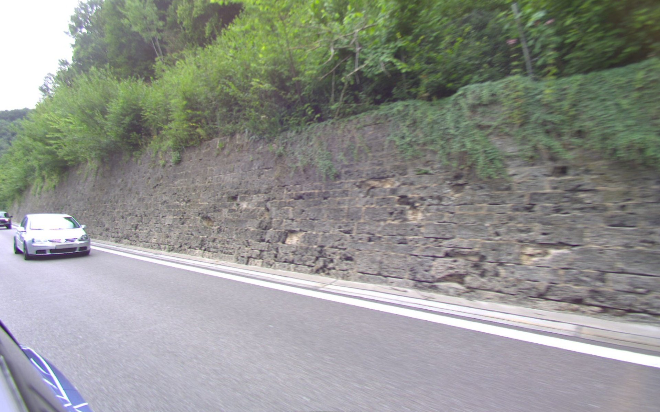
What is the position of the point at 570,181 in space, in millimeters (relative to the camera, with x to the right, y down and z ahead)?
(3423, -319, 4788)

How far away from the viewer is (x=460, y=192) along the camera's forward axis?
18.9 ft

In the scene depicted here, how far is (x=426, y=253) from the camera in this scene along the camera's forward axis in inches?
232

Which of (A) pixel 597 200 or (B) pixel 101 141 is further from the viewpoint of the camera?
(B) pixel 101 141

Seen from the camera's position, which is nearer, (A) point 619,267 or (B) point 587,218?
(A) point 619,267

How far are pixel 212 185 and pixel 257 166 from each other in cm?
232

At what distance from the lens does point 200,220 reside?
36.5 feet

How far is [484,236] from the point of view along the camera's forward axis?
209 inches

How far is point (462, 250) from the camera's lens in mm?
5505

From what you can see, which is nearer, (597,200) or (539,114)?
(597,200)

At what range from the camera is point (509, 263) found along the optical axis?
196 inches

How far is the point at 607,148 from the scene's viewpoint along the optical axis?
453 cm

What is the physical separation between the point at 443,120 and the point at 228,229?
650cm

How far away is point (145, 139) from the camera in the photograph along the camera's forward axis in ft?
55.5

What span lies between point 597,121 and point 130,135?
57.4 feet

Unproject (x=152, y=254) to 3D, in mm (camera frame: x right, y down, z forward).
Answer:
(-5994, 1679, 11956)

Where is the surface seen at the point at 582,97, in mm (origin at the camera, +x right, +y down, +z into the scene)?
(3652, -1484, 4869)

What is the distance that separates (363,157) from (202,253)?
6086 millimetres

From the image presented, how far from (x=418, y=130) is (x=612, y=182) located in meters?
3.05

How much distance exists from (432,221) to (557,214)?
1791 mm

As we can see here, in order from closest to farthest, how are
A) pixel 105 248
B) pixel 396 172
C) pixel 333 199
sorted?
pixel 396 172 → pixel 333 199 → pixel 105 248

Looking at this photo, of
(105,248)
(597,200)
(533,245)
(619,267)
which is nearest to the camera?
(619,267)

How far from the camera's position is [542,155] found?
5.11m
